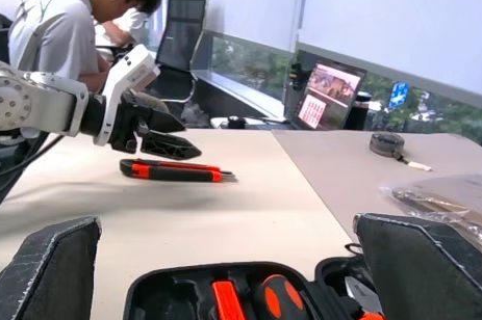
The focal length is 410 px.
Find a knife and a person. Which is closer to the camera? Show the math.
Knife: pixel (175, 171), depth ≈ 54.1 cm
Person: pixel (80, 22), depth ≈ 103.8 cm
Comparison: 54.1 < 103.8
Closer: knife
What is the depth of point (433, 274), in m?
0.070
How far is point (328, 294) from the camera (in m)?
0.314
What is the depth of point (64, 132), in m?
0.429
